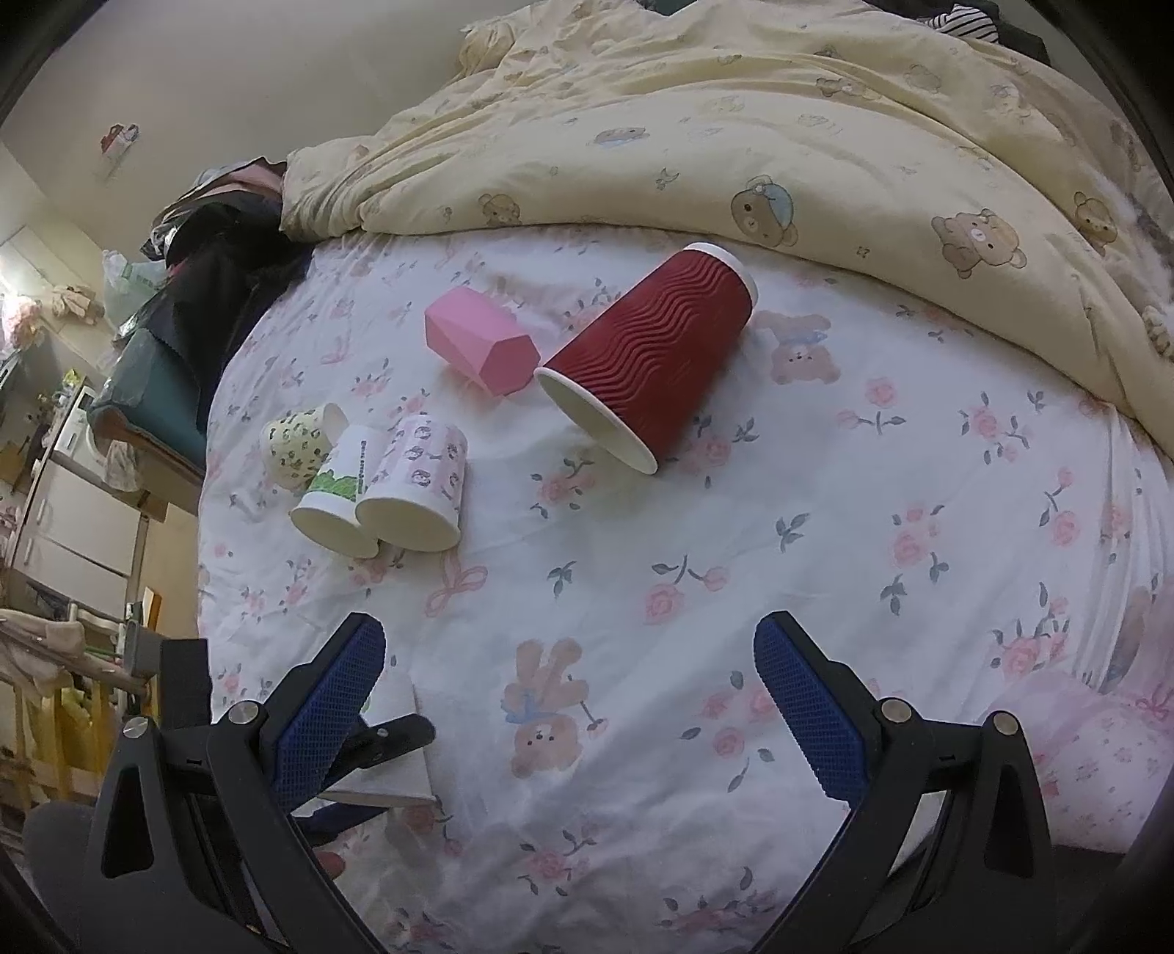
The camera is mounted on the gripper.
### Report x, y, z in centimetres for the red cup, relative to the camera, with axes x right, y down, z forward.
(3.1, -5.2, 21.2)

